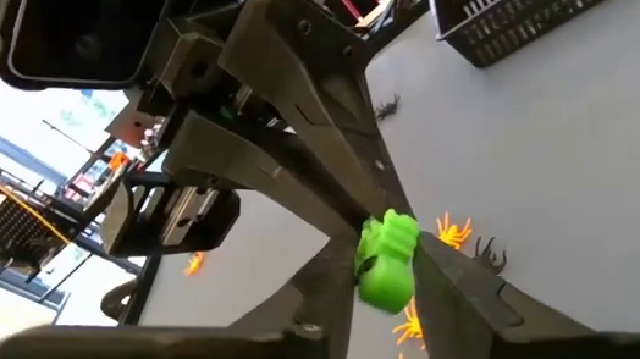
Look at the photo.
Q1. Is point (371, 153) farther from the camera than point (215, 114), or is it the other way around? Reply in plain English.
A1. Point (215, 114) is deeper.

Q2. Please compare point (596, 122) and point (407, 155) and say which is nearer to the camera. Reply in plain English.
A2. Looks like point (596, 122).

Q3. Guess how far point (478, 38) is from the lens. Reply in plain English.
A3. About 12.6 inches from the camera.

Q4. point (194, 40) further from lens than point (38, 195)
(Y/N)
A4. N

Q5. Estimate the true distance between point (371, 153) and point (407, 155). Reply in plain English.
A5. It's about 9.2 inches.

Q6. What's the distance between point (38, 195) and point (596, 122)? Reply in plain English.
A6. The distance is about 91.3 inches.

